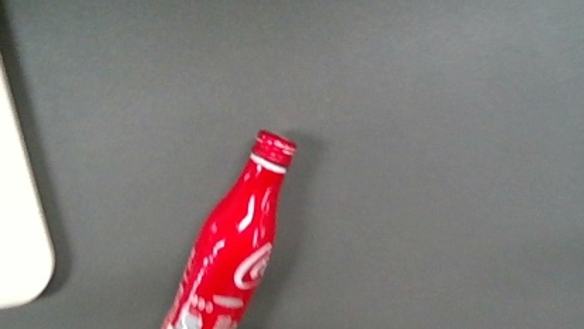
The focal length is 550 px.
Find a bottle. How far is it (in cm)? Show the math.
Location: (229, 256)
Edges: (193, 246), (262, 276)
Size in pixels = √((262 − 193)² + (276 − 246)²) = 75 px
Physical size ≈ 5.2 cm
Distance from the camera = focal length × physical size / size in pixels = 550 × 5.2 / 75 = 38.1 cm
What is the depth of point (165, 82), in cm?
39.0
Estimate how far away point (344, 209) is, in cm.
40.8
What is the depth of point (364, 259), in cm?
41.4
